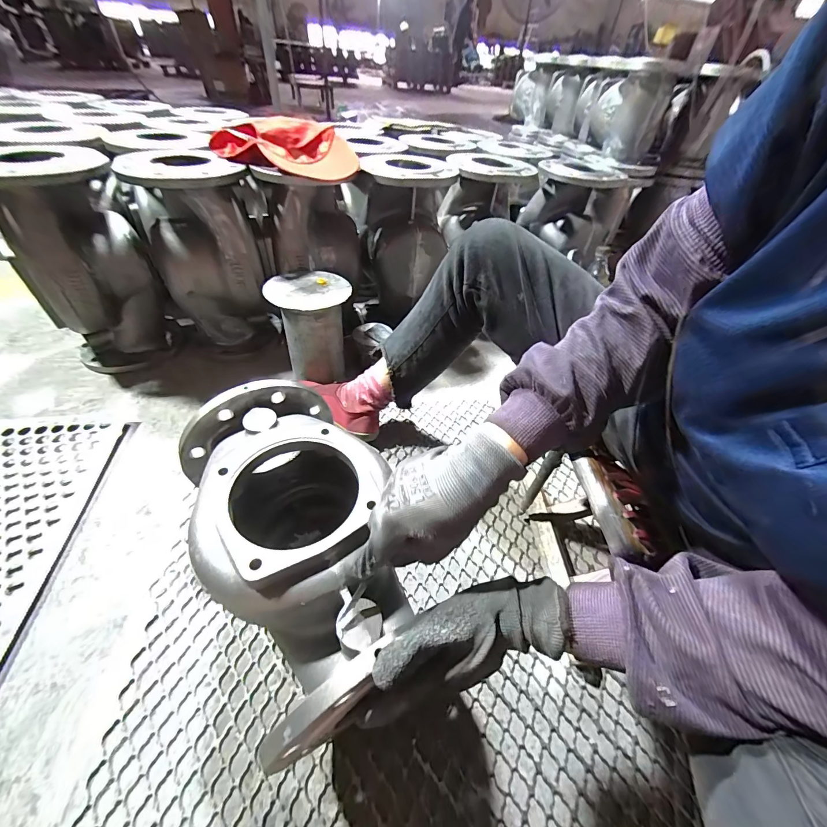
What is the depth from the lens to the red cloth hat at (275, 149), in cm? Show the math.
Edges: (213, 132), (360, 166)
Physical span parallel to the image plane: about 28.7 cm
Span in the image = sqrt((360 - 213)^2 + (166 - 132)^2) = 151 px
Focal length: about 350 px
Distance = focal length * physical span / span in the image = 350 * 28.7 / 151 = 66.5 cm
